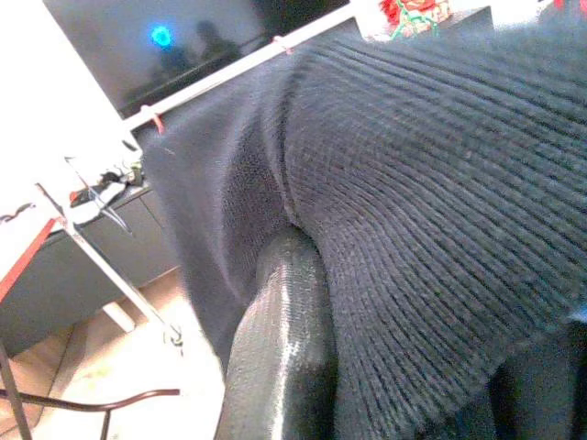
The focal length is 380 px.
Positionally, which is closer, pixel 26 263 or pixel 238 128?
pixel 238 128

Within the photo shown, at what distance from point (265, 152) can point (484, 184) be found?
0.147 feet

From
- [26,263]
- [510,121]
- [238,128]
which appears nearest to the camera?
[510,121]

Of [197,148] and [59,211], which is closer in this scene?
[197,148]

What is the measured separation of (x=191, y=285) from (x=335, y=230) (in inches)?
3.13

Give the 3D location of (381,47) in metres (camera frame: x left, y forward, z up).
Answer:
(-0.014, 0.062, 0.028)

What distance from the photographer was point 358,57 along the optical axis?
6.4 centimetres

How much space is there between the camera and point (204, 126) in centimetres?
10.3

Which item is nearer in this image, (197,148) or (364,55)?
(364,55)

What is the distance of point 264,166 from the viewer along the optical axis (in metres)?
0.08

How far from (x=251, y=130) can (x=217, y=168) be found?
19 millimetres

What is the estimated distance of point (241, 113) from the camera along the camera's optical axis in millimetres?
88

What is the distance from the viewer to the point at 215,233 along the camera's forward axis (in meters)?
0.11

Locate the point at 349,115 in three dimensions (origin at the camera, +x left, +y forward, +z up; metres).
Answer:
(-0.009, 0.062, 0.017)

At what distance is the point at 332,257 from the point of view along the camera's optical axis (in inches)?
2.57

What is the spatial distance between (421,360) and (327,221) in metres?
0.03

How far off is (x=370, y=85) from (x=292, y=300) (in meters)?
0.04

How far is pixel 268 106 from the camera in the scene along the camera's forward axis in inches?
3.04

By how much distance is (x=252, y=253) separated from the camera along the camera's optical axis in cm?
9.6

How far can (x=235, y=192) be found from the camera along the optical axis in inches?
3.69

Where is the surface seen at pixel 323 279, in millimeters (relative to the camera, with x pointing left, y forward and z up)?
(-5, 67, -11)

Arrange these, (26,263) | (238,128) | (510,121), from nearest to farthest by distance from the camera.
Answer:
(510,121), (238,128), (26,263)

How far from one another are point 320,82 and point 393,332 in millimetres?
44
